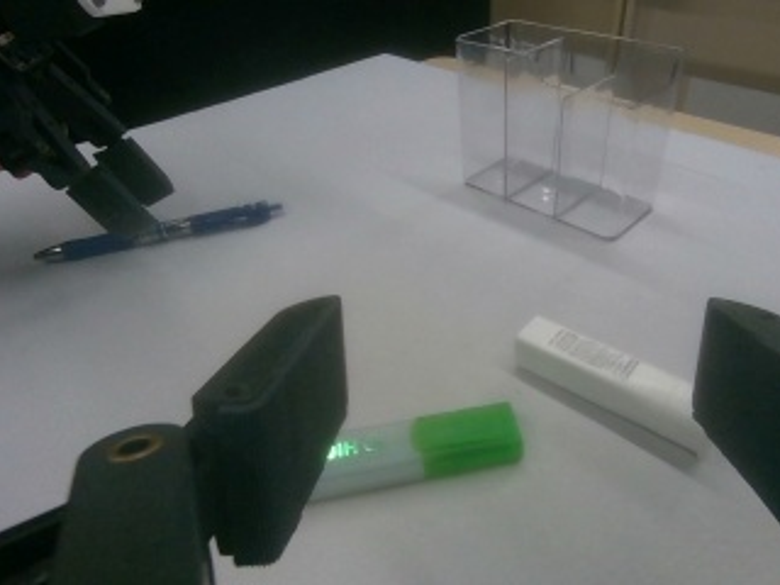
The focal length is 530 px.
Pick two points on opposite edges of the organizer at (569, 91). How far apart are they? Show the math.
True size ≈ 13.1 cm
Edges: (461, 110), (663, 147)
Apparent size = √((663 − 461)² + (147 − 110)²) = 205 px
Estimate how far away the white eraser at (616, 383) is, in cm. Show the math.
True size ≈ 2.4 cm
Edges: (604, 408), (630, 356)
Apparent size = √((630 − 604)² + (408 − 356)²) = 58 px
Depth = focal length × true size ÷ apparent size = 530 × 2.4 ÷ 58 = 21.9 cm
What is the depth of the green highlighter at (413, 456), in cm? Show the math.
True size ≈ 2.3 cm
Edges: (407, 421), (418, 481)
Apparent size = √((418 − 407)² + (481 − 421)²) = 61 px
Depth = focal length × true size ÷ apparent size = 530 × 2.3 ÷ 61 = 20.0 cm
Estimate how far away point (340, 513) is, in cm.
19.6
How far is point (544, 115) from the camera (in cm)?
31.2
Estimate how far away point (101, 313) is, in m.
0.29
